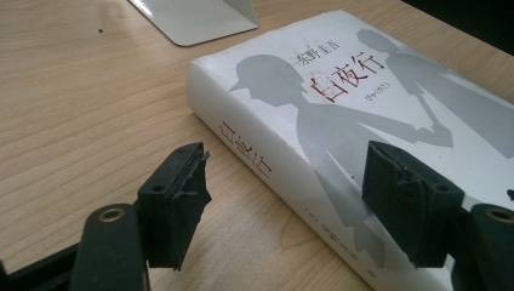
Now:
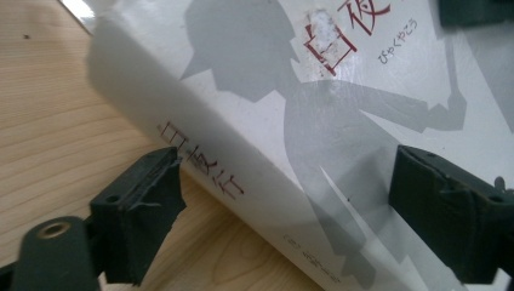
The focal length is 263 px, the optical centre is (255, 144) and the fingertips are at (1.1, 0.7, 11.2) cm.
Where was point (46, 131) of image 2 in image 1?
[123, 111]
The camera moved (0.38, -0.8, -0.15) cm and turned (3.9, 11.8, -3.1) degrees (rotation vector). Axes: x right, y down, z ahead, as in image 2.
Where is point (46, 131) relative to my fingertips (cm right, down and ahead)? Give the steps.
In image 1: (123, 111)
Lens distortion: small
Corrected for the turn = (123, 111) rotated by (-3.9, -11.8, 3.1) degrees = (50, 116)
Disparity in y = 116 - 131 = -15 px
Pixels from centre = 116 - 144 = -28 px
Depth = (focal length * move down - pixels from centre * move ahead) / disparity = (263 * (-0.8) - (-28) * (-0.15)) / (-15) = (-210.4 - 4.2) / (-15) = -214.6 / (-15) = 14.3 cm
Right of the camera = (x - centre x) * depth / focal length = (46 - 255) * 14.3 / 263 = -11.4 cm
Down from the camera = (y - centre y) * depth / focal length = (131 - 144) * 14.3 / 263 = -0.7 cm
Offset = (right, down, depth) - fingertips = (-11.4, -0.7, 14.3) - (1.1, 0.7, 11.2) = (-12.5, -1.4, 3.1) cm
If I closed now, would that point be between the fingertips? no
